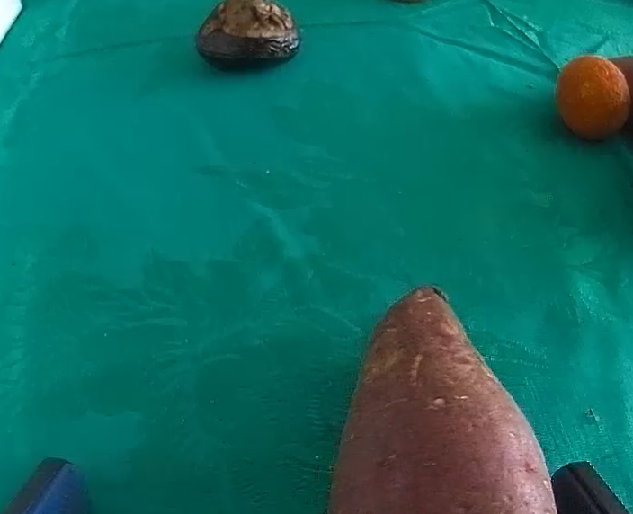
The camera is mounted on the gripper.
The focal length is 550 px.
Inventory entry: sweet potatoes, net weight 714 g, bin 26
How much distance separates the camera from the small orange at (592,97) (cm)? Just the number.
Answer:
18
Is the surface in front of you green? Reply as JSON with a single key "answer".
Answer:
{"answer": "yes"}
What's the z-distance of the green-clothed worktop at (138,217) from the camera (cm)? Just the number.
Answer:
16
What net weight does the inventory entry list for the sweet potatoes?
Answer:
714 g
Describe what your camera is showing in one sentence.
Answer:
A reddish-brown sweet potato sits near the gripper on a green covering, with a round orange fruit at the right and a dark, wrinkled object with a brown top farther back.
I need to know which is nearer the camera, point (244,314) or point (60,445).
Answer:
point (60,445)
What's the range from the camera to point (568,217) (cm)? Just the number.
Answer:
17
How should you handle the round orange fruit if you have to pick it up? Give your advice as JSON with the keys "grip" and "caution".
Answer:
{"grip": "close gently around its sides", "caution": "avoid squeezing hard, as it could bruise or roll away"}
